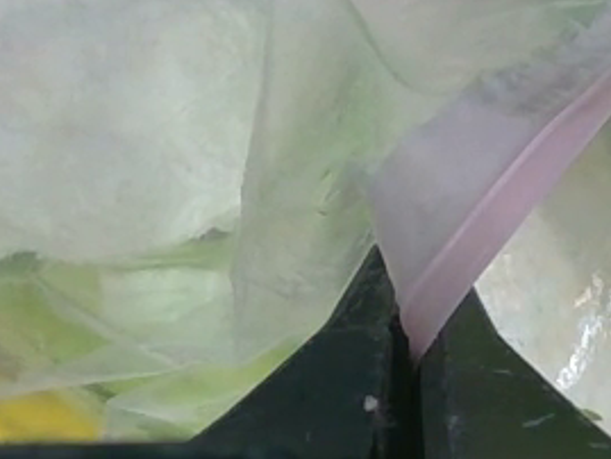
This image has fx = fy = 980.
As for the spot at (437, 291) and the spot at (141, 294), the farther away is the spot at (141, 294).
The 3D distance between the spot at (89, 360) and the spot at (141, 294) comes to three centimetres.
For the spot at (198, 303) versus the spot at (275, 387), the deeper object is the spot at (198, 303).
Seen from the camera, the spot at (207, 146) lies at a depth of twenty-seven centimetres.
